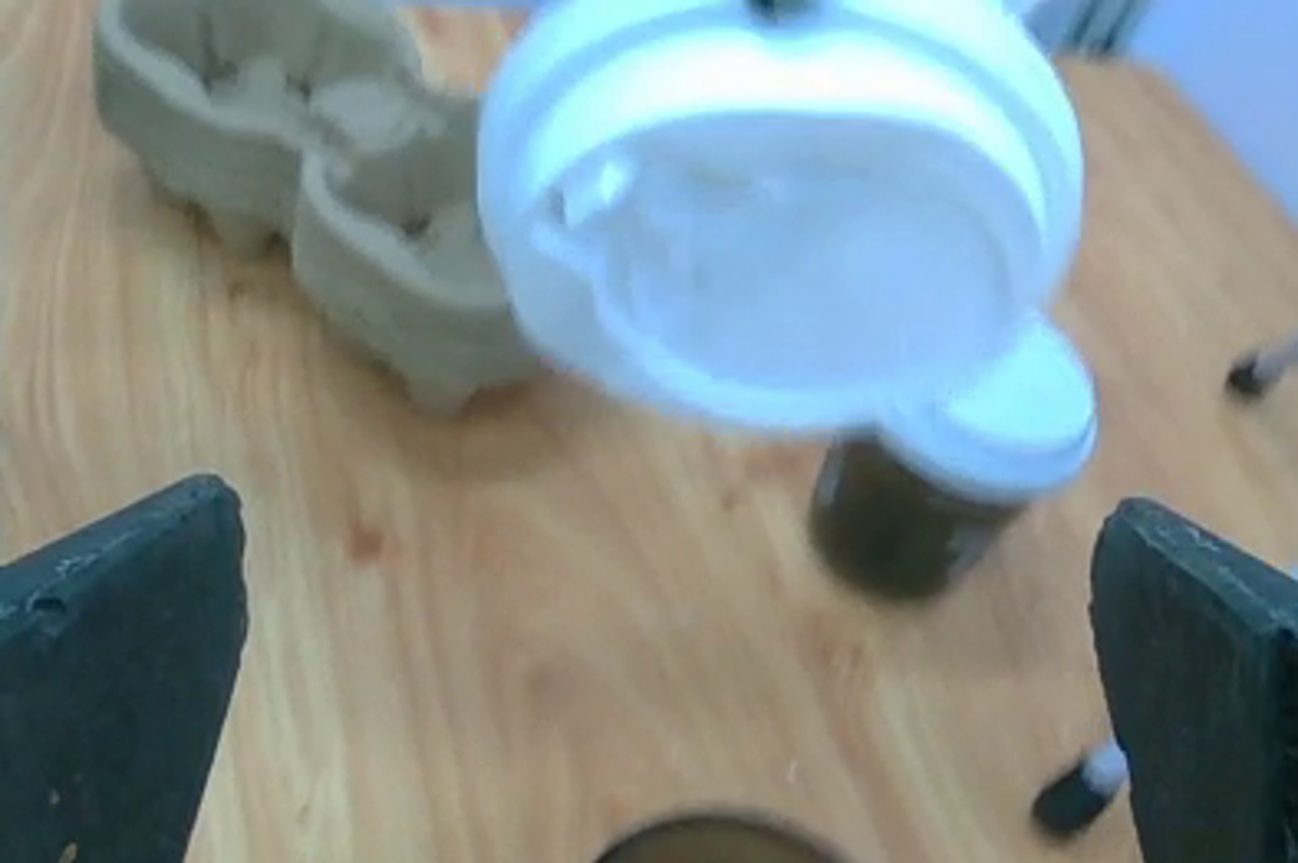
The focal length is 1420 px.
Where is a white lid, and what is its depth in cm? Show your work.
Position in the image: (782, 189)
Opposite edges: (478, 187), (1081, 196)
Size in pixels = √((1081 − 478)² + (196 − 187)²) = 603 px
Real size ≈ 8.3 cm
Distance = focal length × real size ÷ size in pixels = 1420 × 8.3 ÷ 603 = 19.5 cm
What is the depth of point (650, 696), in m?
0.47
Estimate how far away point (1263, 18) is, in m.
0.88
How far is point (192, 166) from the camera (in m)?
0.51
